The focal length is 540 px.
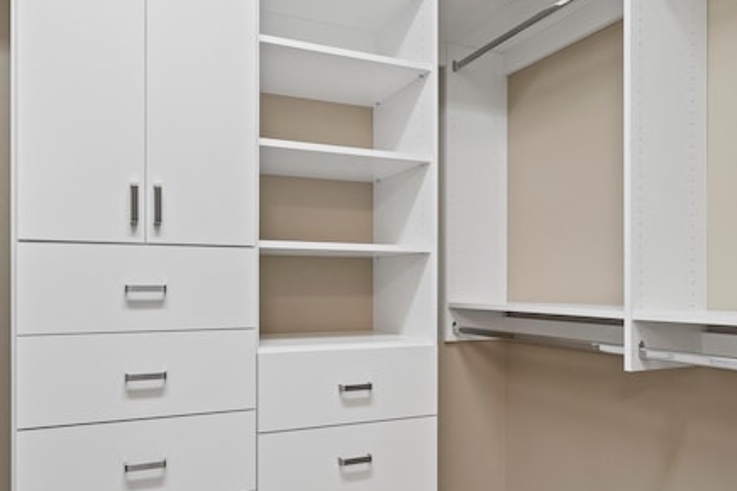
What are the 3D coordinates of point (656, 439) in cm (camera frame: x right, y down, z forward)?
(94, 64, 181)

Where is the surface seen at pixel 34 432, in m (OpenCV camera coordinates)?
(-0.86, 0.48, 1.31)

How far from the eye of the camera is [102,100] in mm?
1457

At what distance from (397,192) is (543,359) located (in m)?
0.92

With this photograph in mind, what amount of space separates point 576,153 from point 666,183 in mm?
555

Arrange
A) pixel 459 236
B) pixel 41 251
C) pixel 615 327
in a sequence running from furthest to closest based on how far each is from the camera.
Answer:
pixel 459 236 > pixel 615 327 > pixel 41 251

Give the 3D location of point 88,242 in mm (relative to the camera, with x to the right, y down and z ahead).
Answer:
(-748, -6, 1408)

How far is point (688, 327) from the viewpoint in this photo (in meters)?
1.63

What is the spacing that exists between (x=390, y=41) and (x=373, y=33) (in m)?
0.14

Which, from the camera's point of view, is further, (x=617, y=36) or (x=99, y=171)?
(x=617, y=36)

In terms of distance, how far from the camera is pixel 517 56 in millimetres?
2405

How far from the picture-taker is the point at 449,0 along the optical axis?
2113mm

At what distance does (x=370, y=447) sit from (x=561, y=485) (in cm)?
93

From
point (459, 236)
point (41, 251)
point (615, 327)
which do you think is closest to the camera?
point (41, 251)

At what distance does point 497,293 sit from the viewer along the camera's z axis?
245 cm

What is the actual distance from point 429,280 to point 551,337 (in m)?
0.48

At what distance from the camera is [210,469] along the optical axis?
1.48 meters

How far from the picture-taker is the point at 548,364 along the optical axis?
2.24 meters

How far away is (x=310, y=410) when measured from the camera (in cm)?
163

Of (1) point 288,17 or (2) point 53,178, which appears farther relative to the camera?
(1) point 288,17

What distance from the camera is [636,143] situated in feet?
5.19

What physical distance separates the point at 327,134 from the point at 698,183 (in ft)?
4.16

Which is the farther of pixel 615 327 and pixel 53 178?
pixel 615 327
